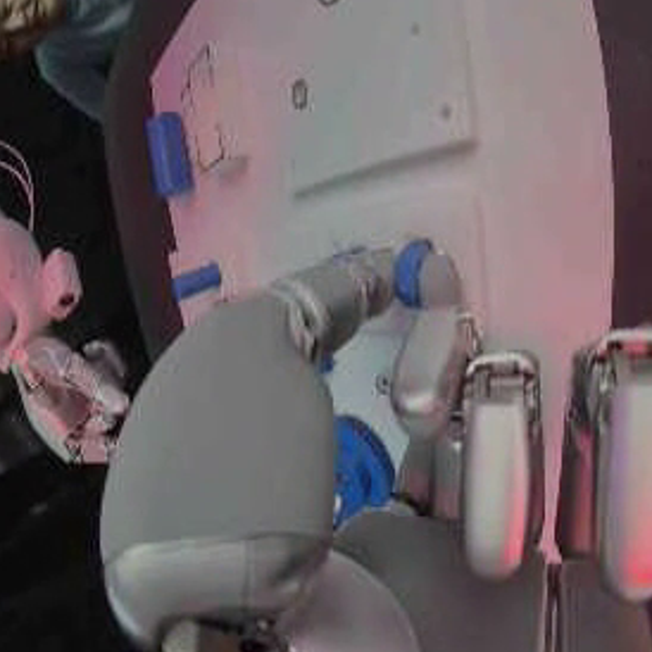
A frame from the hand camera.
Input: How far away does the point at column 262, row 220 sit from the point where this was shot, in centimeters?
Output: around 20.2 cm
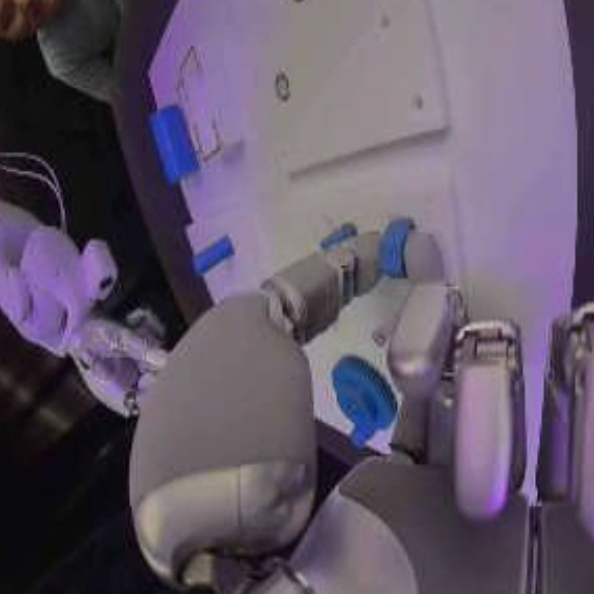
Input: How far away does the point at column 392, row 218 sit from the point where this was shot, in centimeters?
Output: around 13.1 cm
